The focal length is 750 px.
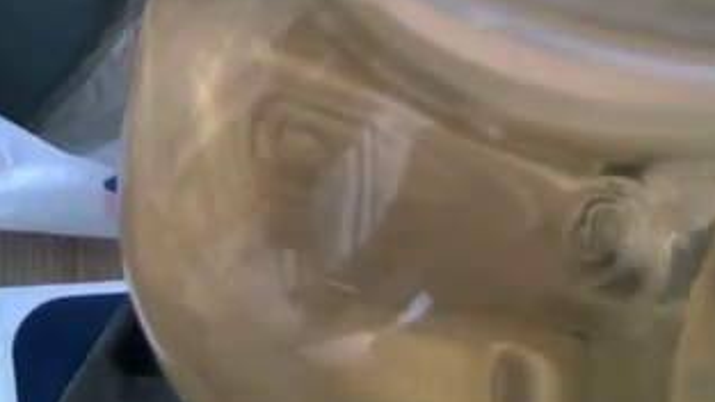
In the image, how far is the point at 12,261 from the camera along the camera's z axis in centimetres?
20.9

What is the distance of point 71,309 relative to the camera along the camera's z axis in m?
0.16

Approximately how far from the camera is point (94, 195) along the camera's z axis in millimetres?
180

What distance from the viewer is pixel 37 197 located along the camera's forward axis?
17.6 cm

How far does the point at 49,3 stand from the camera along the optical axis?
0.573 feet

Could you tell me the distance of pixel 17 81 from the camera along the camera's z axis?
0.611 ft

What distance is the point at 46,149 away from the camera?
171 millimetres
